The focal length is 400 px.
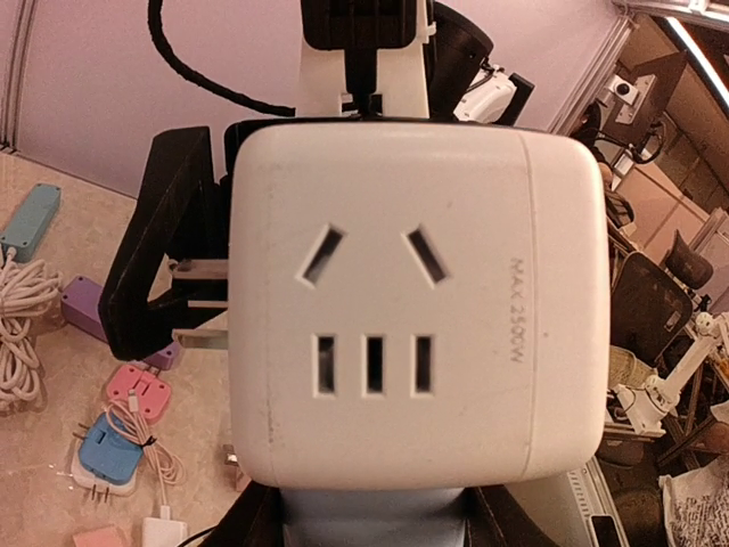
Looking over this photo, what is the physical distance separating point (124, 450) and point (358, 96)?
0.359m

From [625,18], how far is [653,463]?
2.795m

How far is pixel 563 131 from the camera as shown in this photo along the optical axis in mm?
685

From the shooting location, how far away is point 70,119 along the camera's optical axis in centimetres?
59.6

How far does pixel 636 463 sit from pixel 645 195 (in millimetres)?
3342

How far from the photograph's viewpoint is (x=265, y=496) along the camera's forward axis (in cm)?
7.4

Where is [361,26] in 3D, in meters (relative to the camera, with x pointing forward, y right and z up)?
(0.104, -0.001, 0.073)

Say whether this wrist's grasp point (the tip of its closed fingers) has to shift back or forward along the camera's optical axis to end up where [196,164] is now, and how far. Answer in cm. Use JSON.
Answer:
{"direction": "forward", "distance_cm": 1.9}

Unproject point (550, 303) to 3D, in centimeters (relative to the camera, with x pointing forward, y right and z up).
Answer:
(5.3, 2.6, -0.4)

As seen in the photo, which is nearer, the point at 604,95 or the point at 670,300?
the point at 604,95

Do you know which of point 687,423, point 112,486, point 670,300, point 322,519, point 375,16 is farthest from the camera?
point 687,423

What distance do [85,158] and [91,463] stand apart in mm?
631

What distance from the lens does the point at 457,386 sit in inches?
2.08

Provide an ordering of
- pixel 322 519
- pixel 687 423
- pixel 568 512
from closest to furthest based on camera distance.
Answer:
pixel 322 519 → pixel 568 512 → pixel 687 423

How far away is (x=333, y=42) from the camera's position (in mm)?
109

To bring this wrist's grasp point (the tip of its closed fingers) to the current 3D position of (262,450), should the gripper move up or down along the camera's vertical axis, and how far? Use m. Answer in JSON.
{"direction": "up", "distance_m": 0.025}

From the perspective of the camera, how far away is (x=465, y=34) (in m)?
0.178

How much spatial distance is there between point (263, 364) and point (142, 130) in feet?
2.482

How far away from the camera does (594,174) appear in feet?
0.176

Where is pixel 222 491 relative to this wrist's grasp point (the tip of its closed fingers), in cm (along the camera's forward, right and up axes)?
(25.9, -14.8, -17.1)

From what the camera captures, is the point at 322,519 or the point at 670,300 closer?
the point at 322,519

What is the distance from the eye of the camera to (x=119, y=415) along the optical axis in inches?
12.36

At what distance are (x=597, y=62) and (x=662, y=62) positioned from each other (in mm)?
133

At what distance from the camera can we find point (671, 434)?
2183mm

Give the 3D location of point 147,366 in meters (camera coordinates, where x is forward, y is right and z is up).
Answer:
(0.416, -0.256, -0.108)

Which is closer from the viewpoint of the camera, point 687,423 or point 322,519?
point 322,519

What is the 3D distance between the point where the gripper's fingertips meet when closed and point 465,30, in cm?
20.0
